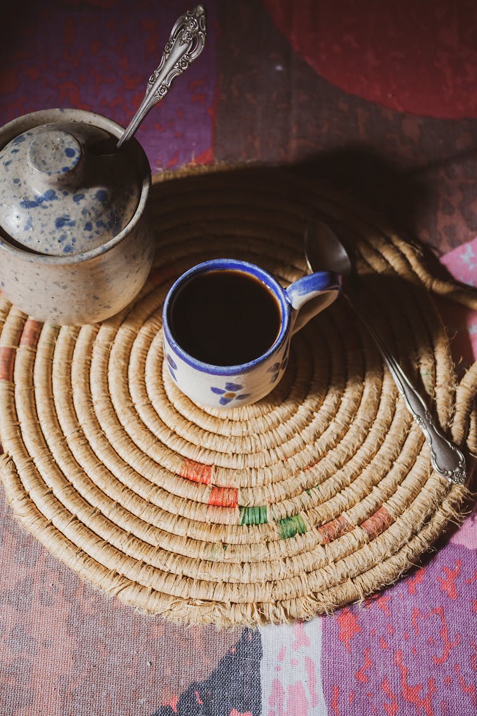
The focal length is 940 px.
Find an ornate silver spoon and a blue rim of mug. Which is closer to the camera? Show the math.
Ornate silver spoon: at (341, 264), depth ≈ 52.3 cm
Blue rim of mug: at (228, 267), depth ≈ 45.3 cm
Comparison: 45.3 < 52.3
Closer to the camera: blue rim of mug
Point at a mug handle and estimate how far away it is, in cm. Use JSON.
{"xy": [311, 296], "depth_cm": 43.2}
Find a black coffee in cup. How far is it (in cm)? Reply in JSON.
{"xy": [225, 317], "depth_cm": 46.0}
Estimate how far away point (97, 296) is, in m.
0.46
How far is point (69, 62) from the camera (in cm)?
62.9
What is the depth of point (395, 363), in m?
0.50
